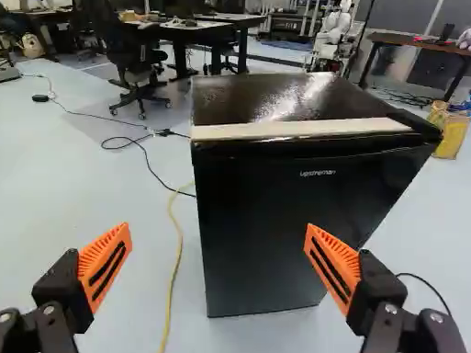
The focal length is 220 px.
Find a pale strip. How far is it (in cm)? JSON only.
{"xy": [301, 129], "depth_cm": 40.7}
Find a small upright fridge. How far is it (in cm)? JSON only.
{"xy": [283, 220], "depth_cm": 49.3}
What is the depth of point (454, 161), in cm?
169.9
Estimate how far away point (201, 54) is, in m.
4.183
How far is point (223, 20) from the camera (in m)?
1.984
